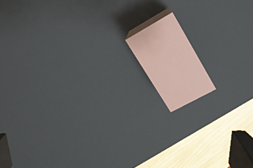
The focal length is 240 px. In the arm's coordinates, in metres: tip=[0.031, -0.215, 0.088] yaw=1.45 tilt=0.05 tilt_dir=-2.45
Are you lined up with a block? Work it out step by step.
Block: pixel (169, 60)
Going straight down, the gripper lands at: (135, 55)
Error right in the picture ≈ 0.031 m
Error up in the picture ≈ 0.008 m (measured parallel to the ground, though from here the point appears below the landing spot)
Picture right, in the arm's axes = (cos(yaw), sin(yaw)) = (cos(1.45), sin(1.45)) = (0.121, 0.993)
Picture up, in the arm's axes = (-sin(yaw), cos(yaw)) = (-0.993, 0.121)
Move = error right × picture right + error up × picture up = 0.031 × (0.121, 0.993) + 0.008 × (-0.993, 0.121) = (-0.004, 0.032) m
New position = tip + move = (0.031, -0.215) + (-0.004, 0.032) = (0.027, -0.183) m
Length of the move = √((-0.004)² + 0.032²) = 0.032 m
Lined up (within 0.02 m)? 0.032 ≥ 0.02, so no
